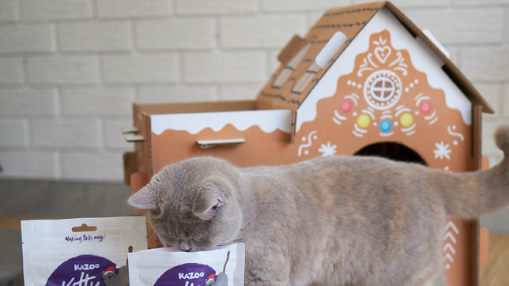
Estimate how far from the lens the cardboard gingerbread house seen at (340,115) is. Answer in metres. Maybe 1.461 m.
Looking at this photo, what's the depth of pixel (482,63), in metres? Depth: 1.997 m.
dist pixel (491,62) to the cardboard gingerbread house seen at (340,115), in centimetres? They're about 64.4 cm apart.
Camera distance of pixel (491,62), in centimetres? Close to 199.3 cm.
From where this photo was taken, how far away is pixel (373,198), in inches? Its depth is about 53.2 in.
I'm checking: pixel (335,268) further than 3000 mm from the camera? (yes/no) No
